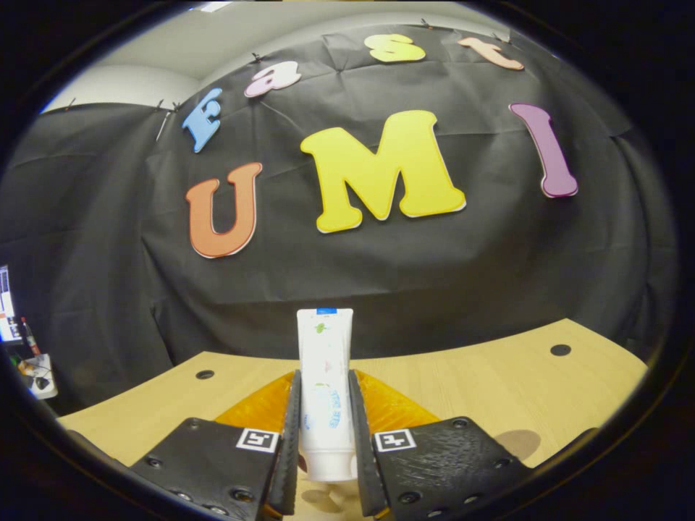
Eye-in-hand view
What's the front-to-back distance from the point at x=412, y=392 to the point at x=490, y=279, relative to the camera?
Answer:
13.0 centimetres
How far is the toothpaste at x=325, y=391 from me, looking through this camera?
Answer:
10.1 centimetres
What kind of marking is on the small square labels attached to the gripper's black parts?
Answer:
Black-and-white fiducial marker patterns
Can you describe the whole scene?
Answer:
A wide-angle view shows a black gripper with orange parts holding a white tube over a light wooden table. Behind the table hangs a black cloth decorated with large colourful letters that spell "Fast UMI". A bit of pale wall and ceiling shows above the cloth, and some clutter is visible at the left edge.
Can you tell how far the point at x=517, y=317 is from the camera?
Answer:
45.4 centimetres
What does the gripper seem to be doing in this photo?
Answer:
It seems to be holding a white tube upright between its jaws above a wooden table.
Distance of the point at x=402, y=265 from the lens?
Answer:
52.2 centimetres
